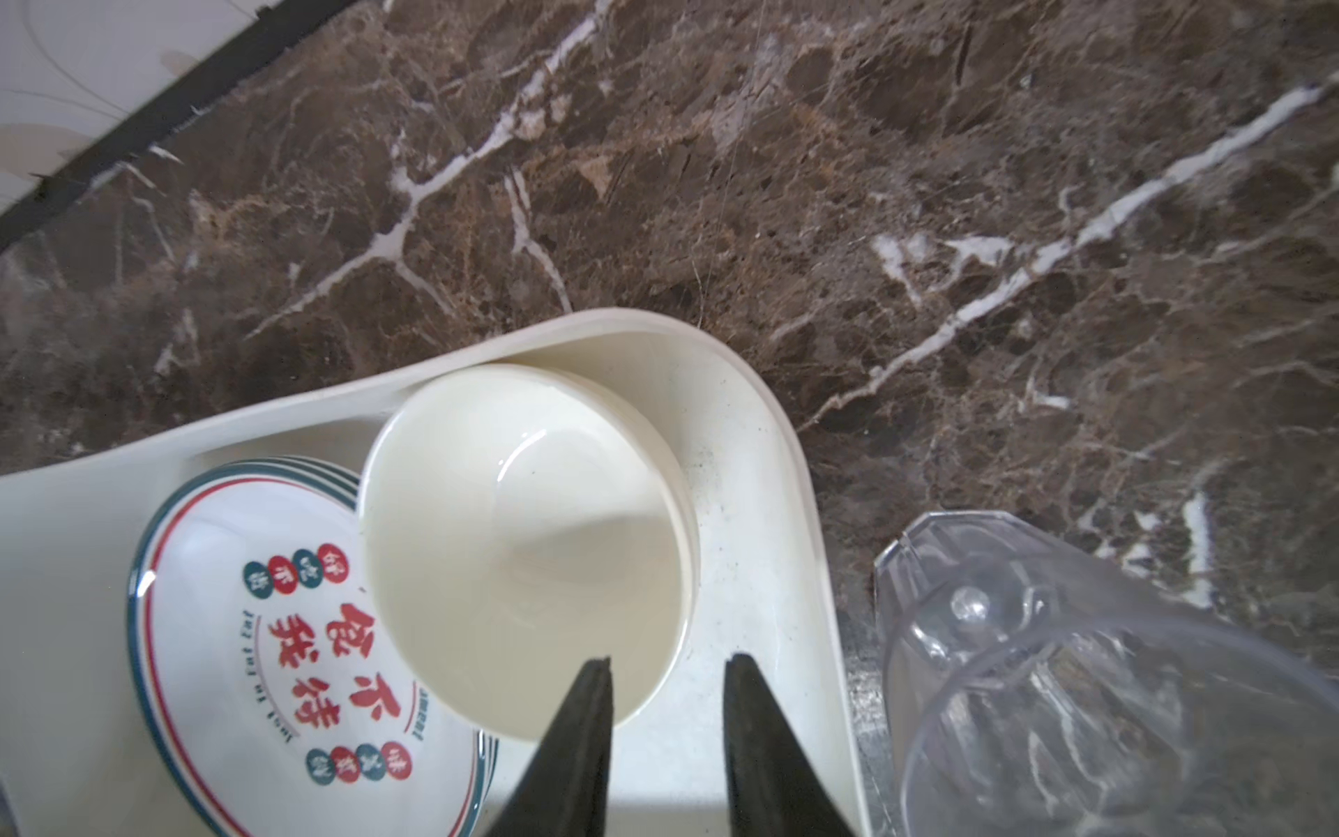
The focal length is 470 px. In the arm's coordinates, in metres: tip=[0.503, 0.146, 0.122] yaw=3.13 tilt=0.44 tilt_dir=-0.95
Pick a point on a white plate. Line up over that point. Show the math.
White plate: pixel (304, 736)
Going straight down, the gripper lands at: (731, 517)
Offset right in the image ~ -0.214 m
Offset up in the image ~ -0.118 m
Image right, in the arm's axes = (cos(yaw), sin(yaw)) = (cos(3.13), sin(3.13)) = (-1.000, 0.012)
Image up, in the arm's axes = (-sin(yaw), cos(yaw)) = (-0.012, -1.000)
Move = offset right * image right + offset up * image up = -0.214 * (-1.000, 0.012) + (-0.118) * (-0.012, -1.000) = (0.215, 0.115) m
New position = tip + move = (0.503, 0.146) + (0.215, 0.115) = (0.718, 0.261) m
Distance to move = sqrt(0.215**2 + 0.115**2) = 0.244 m
Lined up before the move (within 0.02 m)? 0.244 >= 0.02, so no
